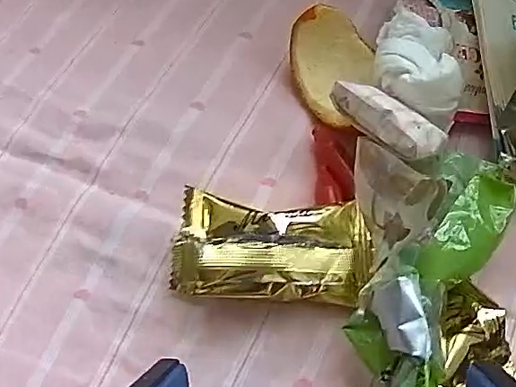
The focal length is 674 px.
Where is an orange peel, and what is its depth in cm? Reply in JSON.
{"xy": [328, 58], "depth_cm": 29.1}
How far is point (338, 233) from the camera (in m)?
0.238
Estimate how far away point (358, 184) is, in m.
0.252
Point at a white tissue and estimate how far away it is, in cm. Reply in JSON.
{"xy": [417, 65], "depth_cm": 26.3}
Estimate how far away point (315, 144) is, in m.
0.282
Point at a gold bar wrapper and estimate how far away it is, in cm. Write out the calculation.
Position in the image: (266, 256)
Edges: (268, 300), (275, 211)
Size in the image = sqrt((275 - 268)**2 + (300 - 211)**2) = 89 px
Physical size ~ 3.2 cm
Distance from the camera = focal length * physical size / size in the image = 674 * 3.2 / 89 = 24.2 cm
